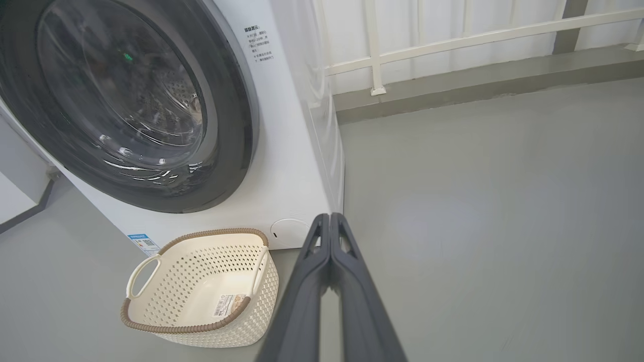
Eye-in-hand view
Operator: Let me know whether the point at (365,218) is farther from the camera than 100 cm. Write 1 for yes and 0 for no.
Robot: 0
Operator: How much further away from here is the white railing @ (372,50) than the point at (104,307)? Measure in centimeters. Leave out the unit.
Robot: 40.2
Operator: Which of the point at (242,40) and the point at (557,46) is the camera farther from?
Robot: point at (557,46)
Operator: Which is nearer in depth, the point at (245,109) or the point at (96,106)?
Robot: point at (245,109)
Operator: Depth to the point at (364,180), please. Measure in centimeters. Leave out the unit.
Robot: 79.8
